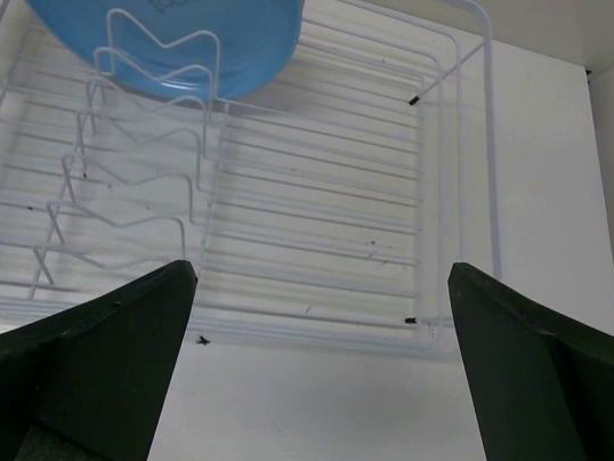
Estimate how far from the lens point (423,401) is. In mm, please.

Point (423,401) has a depth from the camera of 395 millimeters.

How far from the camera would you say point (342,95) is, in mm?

Point (342,95) sits 457 millimeters from the camera.

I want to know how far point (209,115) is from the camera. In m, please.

The distance from the camera to point (209,115) is 0.409 meters.

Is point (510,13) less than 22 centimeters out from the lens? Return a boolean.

false

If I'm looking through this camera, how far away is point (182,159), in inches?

Point (182,159) sits 15.8 inches from the camera.

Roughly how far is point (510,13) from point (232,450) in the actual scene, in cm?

The direct distance between point (510,13) and point (232,450) works out to 52.6 centimeters.

